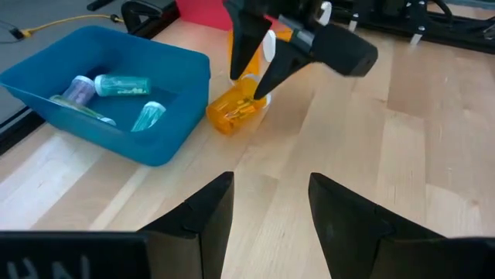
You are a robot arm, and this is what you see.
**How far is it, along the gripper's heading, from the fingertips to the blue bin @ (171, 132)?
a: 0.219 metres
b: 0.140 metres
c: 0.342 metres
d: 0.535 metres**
b: 0.140 metres

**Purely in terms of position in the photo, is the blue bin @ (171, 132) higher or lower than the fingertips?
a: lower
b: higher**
b: higher

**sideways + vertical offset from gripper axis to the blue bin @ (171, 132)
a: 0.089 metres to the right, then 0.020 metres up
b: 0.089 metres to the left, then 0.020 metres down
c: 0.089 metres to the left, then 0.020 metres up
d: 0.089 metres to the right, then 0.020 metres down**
b: 0.089 metres to the left, then 0.020 metres down

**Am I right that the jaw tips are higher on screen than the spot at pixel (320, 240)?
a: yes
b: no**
a: yes

